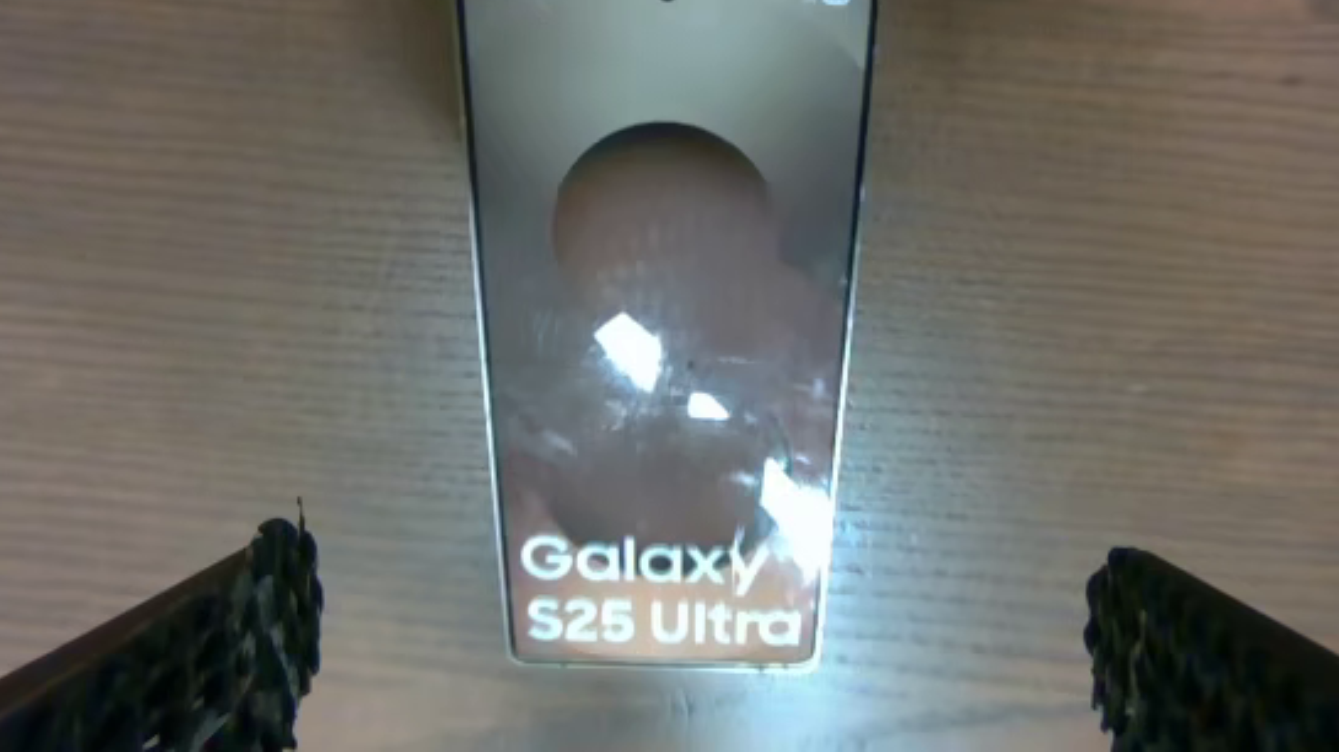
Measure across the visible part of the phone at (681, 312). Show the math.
Actual size ≈ 7.6 cm
Opposite edges: (479, 308), (848, 317)
Size in pixels = √((848 − 479)² + (317 − 308)²) = 369 px
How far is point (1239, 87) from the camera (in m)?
0.163
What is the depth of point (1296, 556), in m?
0.208
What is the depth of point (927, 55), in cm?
15.8
